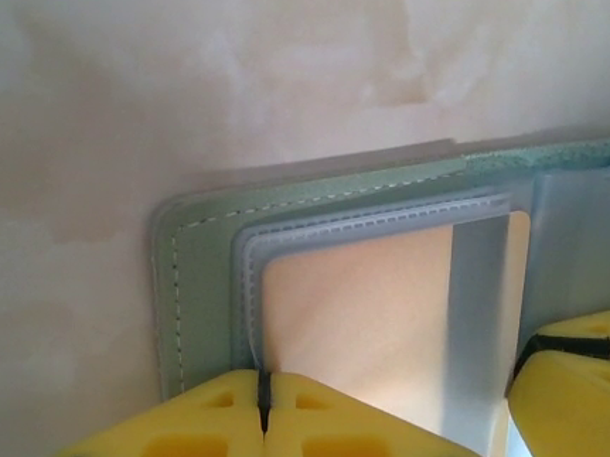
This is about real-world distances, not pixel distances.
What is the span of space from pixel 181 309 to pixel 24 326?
0.02 m

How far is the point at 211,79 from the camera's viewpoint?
0.08m

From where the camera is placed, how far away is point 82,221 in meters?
0.07

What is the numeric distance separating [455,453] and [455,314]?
1.93 inches

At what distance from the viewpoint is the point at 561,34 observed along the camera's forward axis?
0.358ft

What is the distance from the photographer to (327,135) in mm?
90

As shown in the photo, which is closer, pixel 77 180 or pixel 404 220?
pixel 77 180

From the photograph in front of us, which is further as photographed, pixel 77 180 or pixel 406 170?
pixel 406 170

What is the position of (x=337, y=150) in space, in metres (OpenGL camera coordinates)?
(0.005, 0.013, -0.092)

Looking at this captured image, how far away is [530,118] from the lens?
11.3cm

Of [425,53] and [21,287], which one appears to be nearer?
[21,287]

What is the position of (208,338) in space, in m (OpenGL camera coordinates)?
(-0.016, -0.018, -0.090)

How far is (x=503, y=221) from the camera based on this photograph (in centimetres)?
11.3

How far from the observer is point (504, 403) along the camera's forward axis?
0.13 m

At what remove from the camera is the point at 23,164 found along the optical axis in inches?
2.70

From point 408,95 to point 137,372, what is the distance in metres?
0.06

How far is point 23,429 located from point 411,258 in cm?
7.0

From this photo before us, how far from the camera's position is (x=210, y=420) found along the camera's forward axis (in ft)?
0.24

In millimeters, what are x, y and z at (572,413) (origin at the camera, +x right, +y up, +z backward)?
(49, -34, -107)

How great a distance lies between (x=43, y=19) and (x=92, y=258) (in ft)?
0.11

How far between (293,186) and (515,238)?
0.05 m
